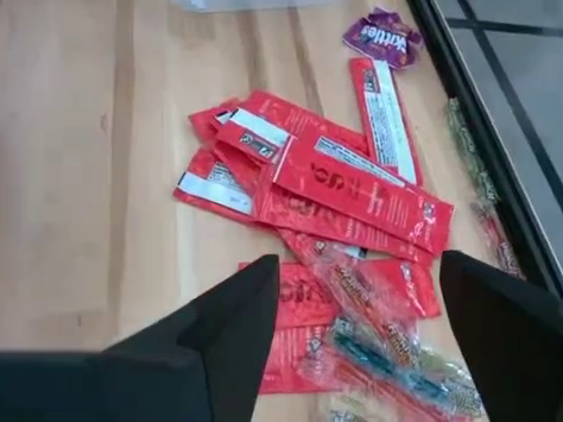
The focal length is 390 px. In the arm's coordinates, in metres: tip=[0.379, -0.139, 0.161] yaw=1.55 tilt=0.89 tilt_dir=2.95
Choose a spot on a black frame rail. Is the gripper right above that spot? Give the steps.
Black frame rail: at (485, 149)
Going straight down, the gripper lands at: (291, 360)
Error right in the picture ≈ 0.173 m
Error up in the picture ≈ 0.190 m
Picture right, in the arm's axes = (cos(yaw), sin(yaw)) = (cos(1.55), sin(1.55)) = (0.021, 1.000)
Picture up, in the arm's axes = (-sin(yaw), cos(yaw)) = (-1.000, 0.021)
Move = error right * picture right + error up * picture up = 0.173 * (0.021, 1.000) + 0.190 * (-1.000, 0.021) = (-0.186, 0.177) m
Goal = tip + move = (0.379, -0.139) + (-0.186, 0.177) = (0.193, 0.038) m
Length of the move = sqrt((-0.186)^2 + 0.177^2) = 0.257 m
Lined up (within 0.02 m)? 0.257 >= 0.02, so no
